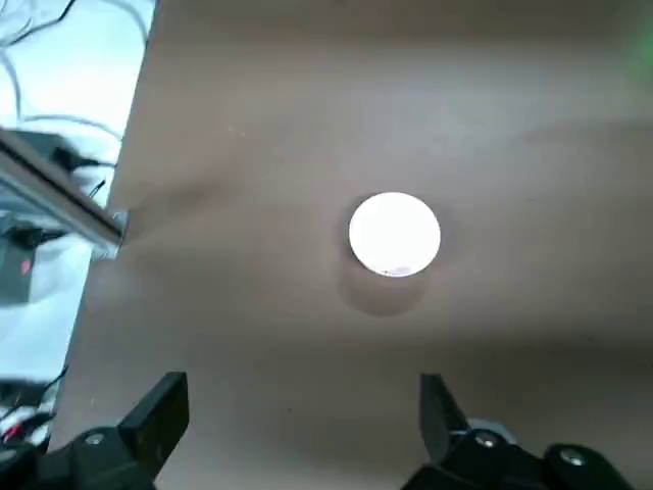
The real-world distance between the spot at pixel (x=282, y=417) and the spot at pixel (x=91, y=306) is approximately 0.31 m.
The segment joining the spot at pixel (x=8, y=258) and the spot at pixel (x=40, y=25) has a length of 0.50 m.
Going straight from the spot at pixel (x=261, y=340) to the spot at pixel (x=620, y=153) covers 0.61 m.
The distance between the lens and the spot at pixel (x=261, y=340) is 0.53 m.
